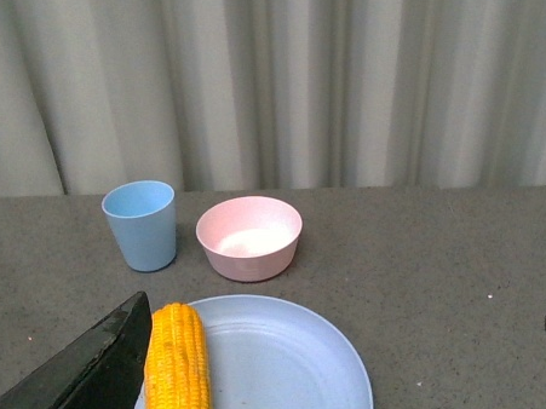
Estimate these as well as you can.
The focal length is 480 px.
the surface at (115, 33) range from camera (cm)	59
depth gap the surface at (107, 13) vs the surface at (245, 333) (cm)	12
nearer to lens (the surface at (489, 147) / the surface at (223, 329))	surface at (223, 329)
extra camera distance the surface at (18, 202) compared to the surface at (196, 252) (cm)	12
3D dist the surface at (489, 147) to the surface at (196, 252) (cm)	45
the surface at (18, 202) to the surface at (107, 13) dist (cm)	31
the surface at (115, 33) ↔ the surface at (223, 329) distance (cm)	38
